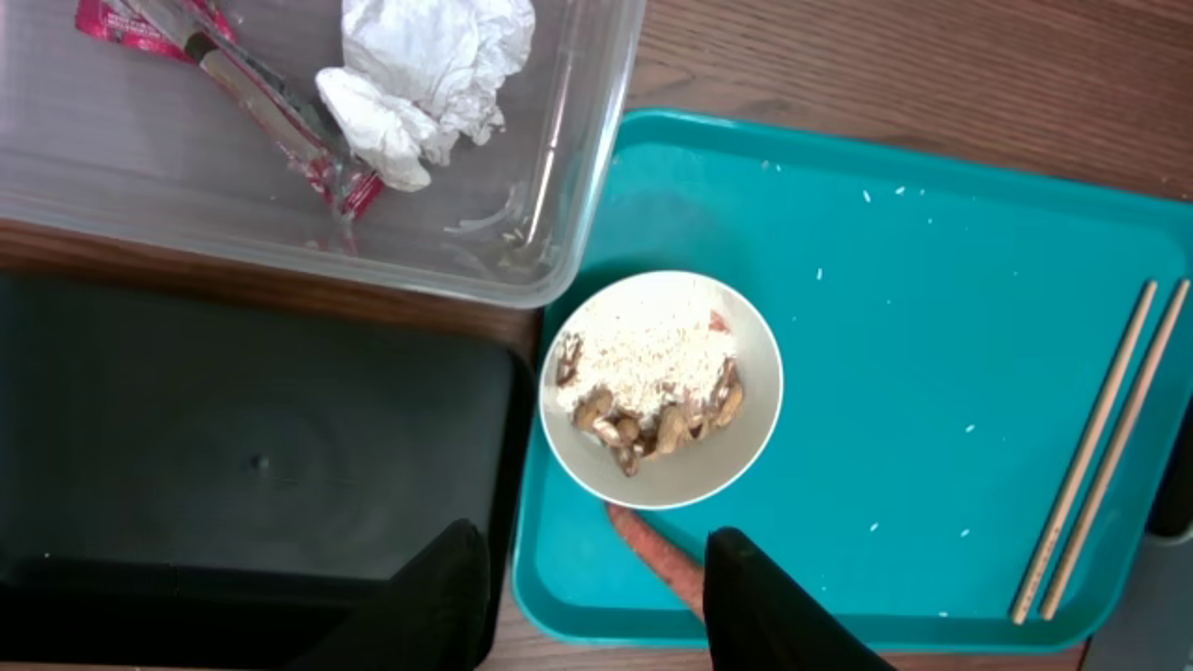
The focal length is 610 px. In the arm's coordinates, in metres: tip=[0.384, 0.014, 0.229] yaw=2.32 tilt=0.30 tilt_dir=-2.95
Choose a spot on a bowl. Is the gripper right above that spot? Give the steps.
Bowl: pixel (685, 476)
Going straight down, the gripper lands at: (527, 312)
Error right in the picture ≈ 0.079 m
Error up in the picture ≈ -0.083 m
Picture right, in the arm's axes = (cos(yaw), sin(yaw)) = (cos(2.32), sin(2.32)) = (-0.681, 0.732)
Picture up, in the arm's axes = (-sin(yaw), cos(yaw)) = (-0.732, -0.681)
Move = error right * picture right + error up * picture up = 0.079 * (-0.681, 0.732) + (-0.083) * (-0.732, -0.681) = (0.007, 0.114) m
Goal = tip + move = (0.384, 0.014) + (0.007, 0.114) = (0.391, 0.128) m
Distance to move = sqrt(0.007^2 + 0.114^2) = 0.114 m
Lined up (within 0.02 m)? 0.114 >= 0.02, so no
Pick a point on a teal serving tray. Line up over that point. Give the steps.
Teal serving tray: pixel (942, 276)
Going straight down, the gripper lands at: (527, 312)
Error right in the picture ≈ 0.239 m
Error up in the picture ≈ 0.018 m
Picture right, in the arm's axes = (cos(yaw), sin(yaw)) = (cos(2.32), sin(2.32)) = (-0.681, 0.732)
Picture up, in the arm's axes = (-sin(yaw), cos(yaw)) = (-0.732, -0.681)
Move = error right * picture right + error up * picture up = 0.239 * (-0.681, 0.732) + 0.018 * (-0.732, -0.681) = (-0.176, 0.163) m
Goal = tip + move = (0.384, 0.014) + (-0.176, 0.163) = (0.208, 0.177) m
Distance to move = sqrt((-0.176)^2 + 0.163^2) = 0.240 m
Already lined up (within 0.02 m)? 0.240 >= 0.02, so no
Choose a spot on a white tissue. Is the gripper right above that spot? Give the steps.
White tissue: pixel (433, 49)
Going straight down, the gripper lands at: (527, 312)
Error right in the picture ≈ -0.040 m
Error up in the picture ≈ 0.119 m
Picture right, in the arm's axes = (cos(yaw), sin(yaw)) = (cos(2.32), sin(2.32)) = (-0.681, 0.732)
Picture up, in the arm's axes = (-sin(yaw), cos(yaw)) = (-0.732, -0.681)
Move = error right * picture right + error up * picture up = -0.040 * (-0.681, 0.732) + 0.119 * (-0.732, -0.681) = (-0.060, -0.110) m
Goal = tip + move = (0.384, 0.014) + (-0.060, -0.110) = (0.324, -0.096) m
Distance to move = sqrt((-0.060)^2 + (-0.110)^2) = 0.125 m
Lined up (within 0.02 m)? 0.125 >= 0.02, so no
